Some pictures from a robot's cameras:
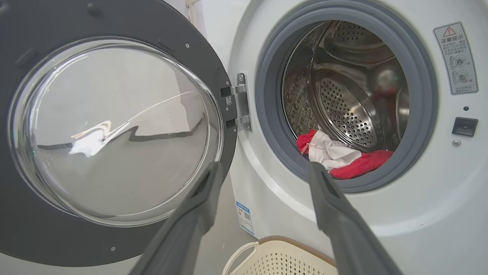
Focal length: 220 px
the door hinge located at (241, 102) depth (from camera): 49.6 centimetres
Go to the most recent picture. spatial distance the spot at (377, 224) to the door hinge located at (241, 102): 35.6 centimetres
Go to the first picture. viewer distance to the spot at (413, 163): 28.8 centimetres
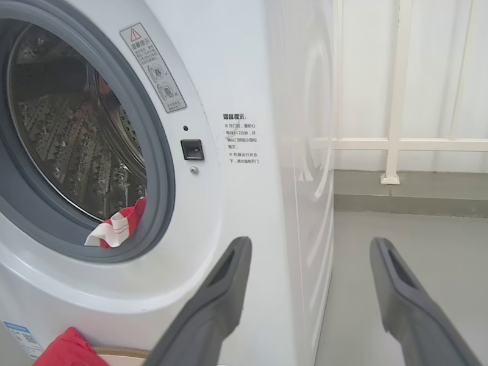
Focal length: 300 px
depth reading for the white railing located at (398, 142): 95.9 centimetres
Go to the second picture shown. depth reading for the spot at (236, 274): 8.3 centimetres
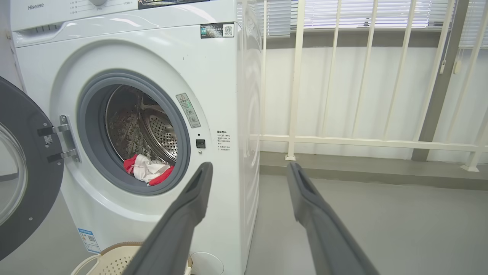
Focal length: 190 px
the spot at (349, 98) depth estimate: 113.8 centimetres
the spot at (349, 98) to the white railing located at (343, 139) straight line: 25.5 centimetres
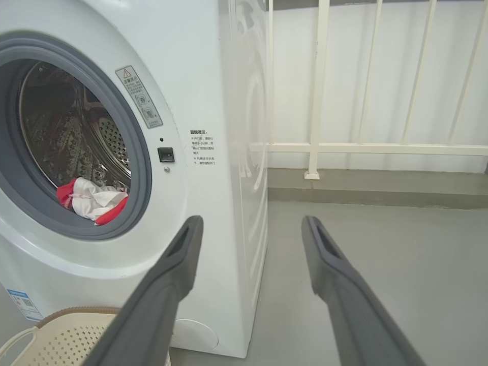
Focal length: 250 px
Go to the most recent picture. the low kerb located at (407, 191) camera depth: 100.9 centimetres
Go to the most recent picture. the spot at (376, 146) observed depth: 104.8 centimetres
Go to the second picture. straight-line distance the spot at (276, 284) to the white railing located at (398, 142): 83.8 centimetres
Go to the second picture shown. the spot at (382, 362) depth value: 50.2 centimetres
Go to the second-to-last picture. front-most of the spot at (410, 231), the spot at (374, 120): the spot at (410, 231)
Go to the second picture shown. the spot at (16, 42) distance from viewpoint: 43.5 centimetres
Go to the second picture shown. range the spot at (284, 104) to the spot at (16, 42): 38.3 centimetres
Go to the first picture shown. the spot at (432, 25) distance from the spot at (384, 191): 24.4 centimetres
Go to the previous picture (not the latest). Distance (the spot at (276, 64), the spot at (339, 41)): 37.4 centimetres
